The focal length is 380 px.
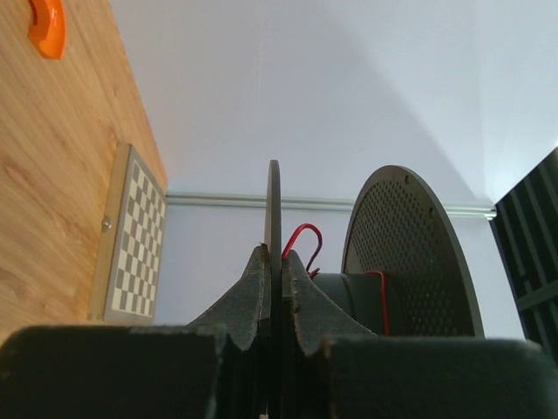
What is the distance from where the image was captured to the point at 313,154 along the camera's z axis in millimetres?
905

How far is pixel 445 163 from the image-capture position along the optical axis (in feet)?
3.070

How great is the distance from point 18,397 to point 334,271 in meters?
0.990

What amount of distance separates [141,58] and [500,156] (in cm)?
83.0

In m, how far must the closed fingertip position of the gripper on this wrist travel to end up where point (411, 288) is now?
0.062

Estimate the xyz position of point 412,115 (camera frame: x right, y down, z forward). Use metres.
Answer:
(0.283, -0.198, 0.795)

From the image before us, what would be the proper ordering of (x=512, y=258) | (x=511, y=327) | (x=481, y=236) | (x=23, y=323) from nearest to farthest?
(x=23, y=323)
(x=511, y=327)
(x=481, y=236)
(x=512, y=258)

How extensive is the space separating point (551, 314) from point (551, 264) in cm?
30.3

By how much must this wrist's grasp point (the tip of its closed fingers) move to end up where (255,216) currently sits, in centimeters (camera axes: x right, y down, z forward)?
(-6.4, 0.2, 90.8)

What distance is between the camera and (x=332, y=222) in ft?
3.495

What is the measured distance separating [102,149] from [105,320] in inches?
10.11

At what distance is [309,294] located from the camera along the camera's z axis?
0.322ft

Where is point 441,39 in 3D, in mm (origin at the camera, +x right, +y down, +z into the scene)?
(276, -288, 636)

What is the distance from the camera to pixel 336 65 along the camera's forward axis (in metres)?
0.681

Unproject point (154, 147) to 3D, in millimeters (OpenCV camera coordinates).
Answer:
(-285, -143, 864)

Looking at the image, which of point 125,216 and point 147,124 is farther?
point 147,124

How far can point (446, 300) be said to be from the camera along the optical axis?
5.32 inches

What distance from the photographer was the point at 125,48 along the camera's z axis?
0.650 meters

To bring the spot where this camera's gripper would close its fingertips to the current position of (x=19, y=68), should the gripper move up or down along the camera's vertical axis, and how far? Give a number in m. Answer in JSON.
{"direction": "up", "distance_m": 0.157}

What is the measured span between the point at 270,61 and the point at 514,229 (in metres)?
2.640

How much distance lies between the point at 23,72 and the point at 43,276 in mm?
219

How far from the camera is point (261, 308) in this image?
88mm

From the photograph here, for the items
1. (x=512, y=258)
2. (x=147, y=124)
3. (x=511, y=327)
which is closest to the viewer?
(x=147, y=124)

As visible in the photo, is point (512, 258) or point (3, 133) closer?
point (3, 133)

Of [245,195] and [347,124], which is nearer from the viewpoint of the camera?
[347,124]

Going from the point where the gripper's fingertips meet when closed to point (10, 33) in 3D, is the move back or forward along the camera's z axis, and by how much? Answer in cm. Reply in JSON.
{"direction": "forward", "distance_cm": 20.6}

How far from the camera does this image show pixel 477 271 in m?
1.010
